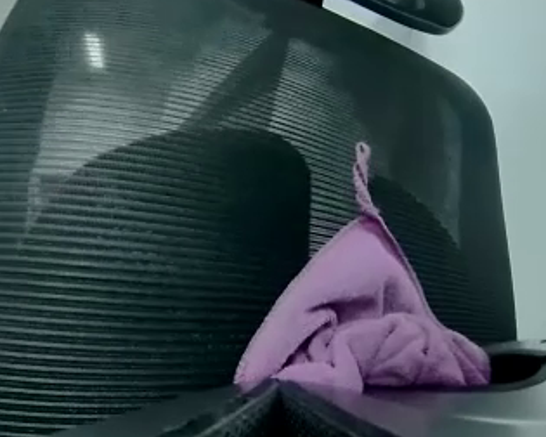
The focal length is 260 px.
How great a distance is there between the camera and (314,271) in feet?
0.409

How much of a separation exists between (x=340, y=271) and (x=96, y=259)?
0.116 meters

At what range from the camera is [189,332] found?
0.353 feet

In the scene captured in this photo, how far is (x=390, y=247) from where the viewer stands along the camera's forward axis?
14.0 cm

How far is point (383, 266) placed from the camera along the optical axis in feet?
0.433

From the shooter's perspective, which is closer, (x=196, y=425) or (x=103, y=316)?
(x=196, y=425)

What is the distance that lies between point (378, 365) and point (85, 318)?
136mm

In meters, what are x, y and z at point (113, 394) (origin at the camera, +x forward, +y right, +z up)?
(0.086, -0.070, -0.074)

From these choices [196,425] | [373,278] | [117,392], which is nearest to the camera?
[196,425]

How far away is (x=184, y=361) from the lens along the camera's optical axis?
4.03 inches

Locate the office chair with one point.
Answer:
[104, 231]

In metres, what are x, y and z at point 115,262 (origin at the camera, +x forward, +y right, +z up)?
(0.106, -0.071, -0.019)

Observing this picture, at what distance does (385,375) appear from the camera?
0.104 m

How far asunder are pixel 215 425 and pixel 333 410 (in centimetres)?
4.0

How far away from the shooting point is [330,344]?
0.110 meters

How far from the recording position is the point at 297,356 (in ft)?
0.361

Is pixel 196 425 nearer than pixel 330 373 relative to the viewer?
Yes
